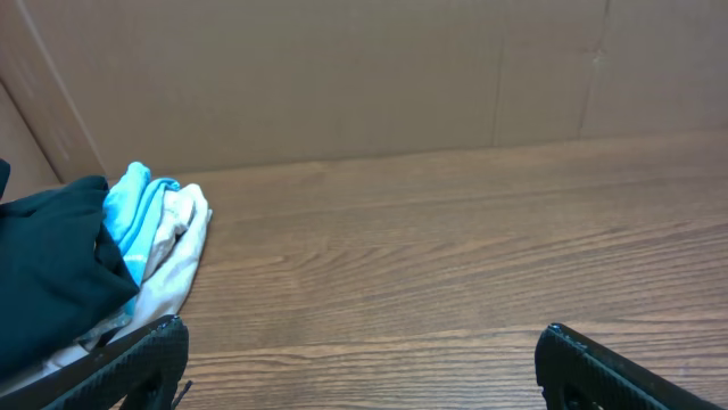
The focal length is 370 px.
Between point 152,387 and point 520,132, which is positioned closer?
point 152,387

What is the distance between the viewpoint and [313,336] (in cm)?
30.4

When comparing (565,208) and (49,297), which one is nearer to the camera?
(49,297)

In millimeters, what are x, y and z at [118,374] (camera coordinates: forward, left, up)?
(70, 47, -32)

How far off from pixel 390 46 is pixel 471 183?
0.229m

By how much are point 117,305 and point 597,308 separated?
369 mm

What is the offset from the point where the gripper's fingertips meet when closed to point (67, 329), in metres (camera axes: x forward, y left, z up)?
(0.142, 0.192, -0.046)

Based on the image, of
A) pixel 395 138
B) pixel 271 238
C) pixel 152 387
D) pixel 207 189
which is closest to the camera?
pixel 152 387

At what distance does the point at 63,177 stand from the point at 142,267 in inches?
18.40

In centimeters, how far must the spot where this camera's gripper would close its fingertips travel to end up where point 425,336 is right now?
21.8

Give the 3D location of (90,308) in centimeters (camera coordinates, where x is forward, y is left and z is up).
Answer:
(24.0, 18.1, -6.7)

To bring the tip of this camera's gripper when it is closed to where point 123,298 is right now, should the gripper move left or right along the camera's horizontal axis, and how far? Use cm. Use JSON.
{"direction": "left", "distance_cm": 16.6}

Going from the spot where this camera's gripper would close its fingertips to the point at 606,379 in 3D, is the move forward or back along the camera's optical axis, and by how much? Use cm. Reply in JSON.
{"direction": "back", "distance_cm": 2.6}

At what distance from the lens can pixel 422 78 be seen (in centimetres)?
55.5

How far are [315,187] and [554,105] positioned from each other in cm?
40.0

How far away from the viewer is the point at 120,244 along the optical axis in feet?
1.061

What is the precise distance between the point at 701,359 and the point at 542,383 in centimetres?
26.2

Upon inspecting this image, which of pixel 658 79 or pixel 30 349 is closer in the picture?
pixel 30 349

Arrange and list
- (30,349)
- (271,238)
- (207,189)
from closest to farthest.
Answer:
1. (30,349)
2. (271,238)
3. (207,189)

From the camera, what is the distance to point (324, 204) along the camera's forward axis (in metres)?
0.492

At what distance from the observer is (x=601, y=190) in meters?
0.466

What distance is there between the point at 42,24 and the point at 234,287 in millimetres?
486

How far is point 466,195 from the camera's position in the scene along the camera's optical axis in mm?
484

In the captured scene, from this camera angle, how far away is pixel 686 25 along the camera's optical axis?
532mm

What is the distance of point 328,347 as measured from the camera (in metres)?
0.293

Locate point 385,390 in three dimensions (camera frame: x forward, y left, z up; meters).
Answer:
(0.259, -0.014, -0.129)

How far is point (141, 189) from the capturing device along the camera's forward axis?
0.394 m
